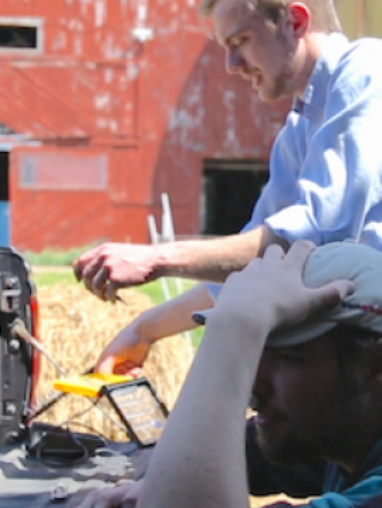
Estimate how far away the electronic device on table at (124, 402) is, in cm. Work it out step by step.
Endpoints: (57, 379), (154, 444)
Physical span: about 35.0 cm
Span in the image = sqrt((154 - 57)^2 + (444 - 379)^2) = 117 px
Focal length: about 870 px
Depth = focal length * physical span / span in the image = 870 * 35.0 / 117 = 260.3 cm
